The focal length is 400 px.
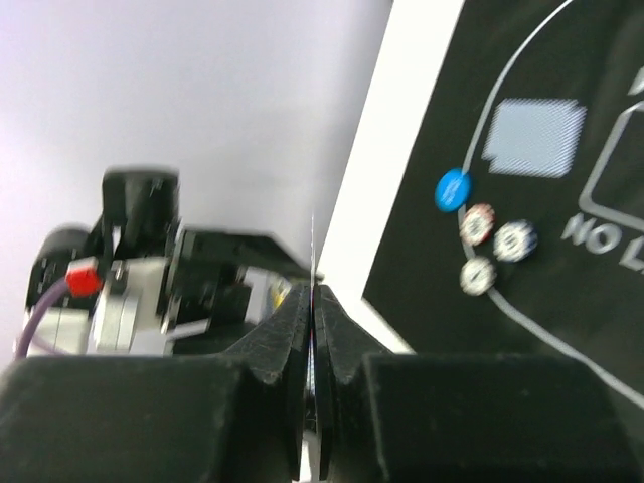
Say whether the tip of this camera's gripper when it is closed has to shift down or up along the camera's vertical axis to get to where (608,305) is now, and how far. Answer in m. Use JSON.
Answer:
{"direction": "down", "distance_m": 0.037}

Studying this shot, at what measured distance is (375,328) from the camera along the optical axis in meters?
0.62

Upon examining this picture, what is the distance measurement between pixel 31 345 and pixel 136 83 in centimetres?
41.5

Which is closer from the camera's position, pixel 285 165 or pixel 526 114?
pixel 526 114

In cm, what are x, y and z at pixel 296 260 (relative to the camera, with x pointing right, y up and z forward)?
(-2.2, -1.8, 36.5)

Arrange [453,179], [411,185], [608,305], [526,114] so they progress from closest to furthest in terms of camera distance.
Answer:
[608,305] < [526,114] < [453,179] < [411,185]

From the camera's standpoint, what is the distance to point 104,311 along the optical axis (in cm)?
28.4

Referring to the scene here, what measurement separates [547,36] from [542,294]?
0.26m

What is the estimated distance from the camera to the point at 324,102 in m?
0.73

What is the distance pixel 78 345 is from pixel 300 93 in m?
0.53

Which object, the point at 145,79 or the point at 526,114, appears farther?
the point at 145,79

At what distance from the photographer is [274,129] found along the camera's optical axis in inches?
28.05

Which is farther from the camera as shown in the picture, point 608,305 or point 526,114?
point 526,114

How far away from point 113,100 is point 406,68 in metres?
0.45

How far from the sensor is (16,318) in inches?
26.05

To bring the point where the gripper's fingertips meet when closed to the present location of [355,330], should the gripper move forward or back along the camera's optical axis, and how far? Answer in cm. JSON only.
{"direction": "back", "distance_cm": 5.4}

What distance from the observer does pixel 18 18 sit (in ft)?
1.71

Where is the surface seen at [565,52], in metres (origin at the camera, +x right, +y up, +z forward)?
(0.243, 0.185, 0.388)

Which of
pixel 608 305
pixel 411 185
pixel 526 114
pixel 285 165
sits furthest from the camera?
pixel 285 165

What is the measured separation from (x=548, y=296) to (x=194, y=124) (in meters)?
0.57

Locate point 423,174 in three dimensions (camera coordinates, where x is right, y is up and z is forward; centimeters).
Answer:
(14.4, 9.1, 55.2)

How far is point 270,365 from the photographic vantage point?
0.07 meters

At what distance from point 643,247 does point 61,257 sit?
0.50 meters

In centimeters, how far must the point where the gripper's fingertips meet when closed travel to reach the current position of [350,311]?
54.7

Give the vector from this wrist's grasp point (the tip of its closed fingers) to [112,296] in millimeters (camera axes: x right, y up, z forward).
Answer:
(-148, -22, 137)

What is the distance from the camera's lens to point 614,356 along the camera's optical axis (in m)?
0.33

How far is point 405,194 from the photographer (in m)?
0.58
